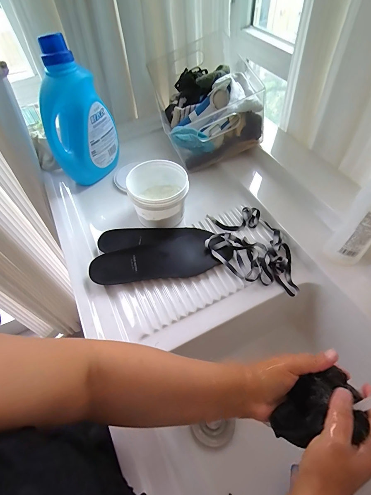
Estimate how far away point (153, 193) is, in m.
0.530
